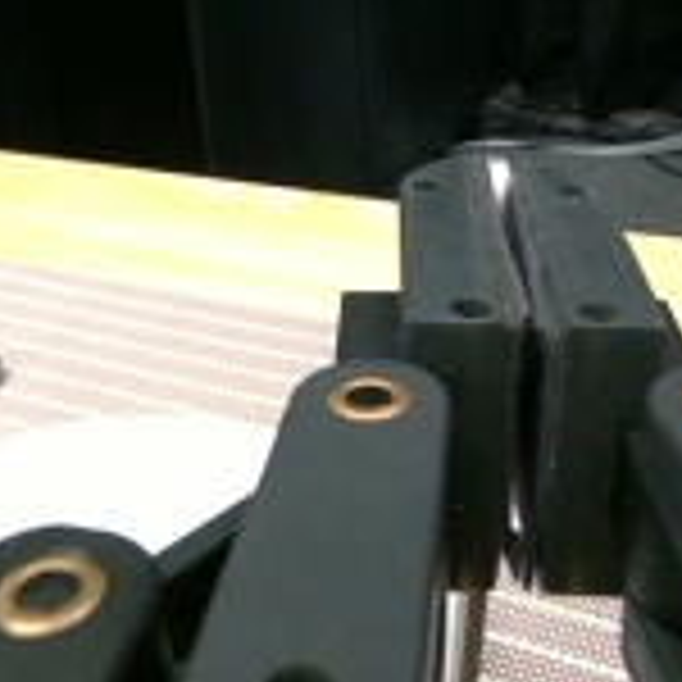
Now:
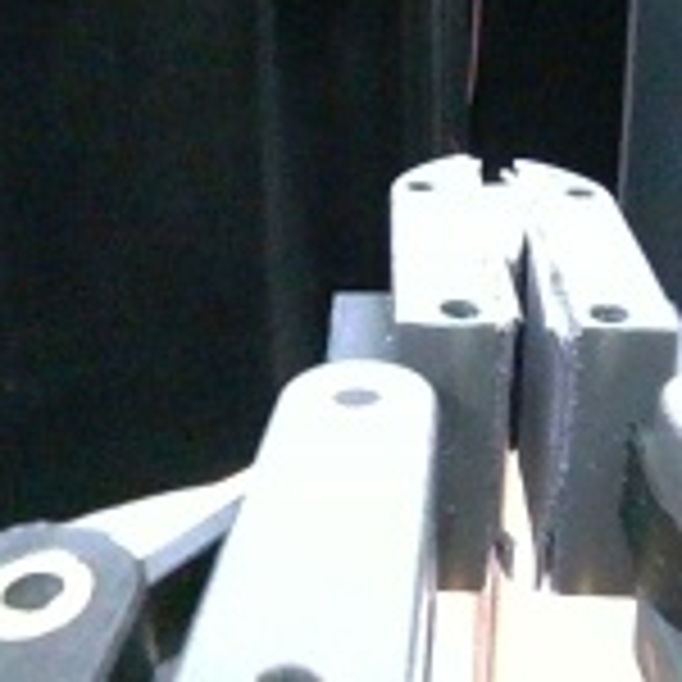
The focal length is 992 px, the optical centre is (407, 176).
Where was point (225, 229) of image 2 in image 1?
out of view
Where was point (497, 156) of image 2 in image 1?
out of view
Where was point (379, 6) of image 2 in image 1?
out of view
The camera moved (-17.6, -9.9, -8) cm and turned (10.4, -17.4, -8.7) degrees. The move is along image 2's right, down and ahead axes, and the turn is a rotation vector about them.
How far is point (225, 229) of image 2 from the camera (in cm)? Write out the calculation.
Match in image 1: out of view, so can't triangulate
Depth ≈ 143.6 cm
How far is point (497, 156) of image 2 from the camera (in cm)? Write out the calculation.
Match in image 1: out of view, so can't triangulate
Depth ≈ 161.3 cm
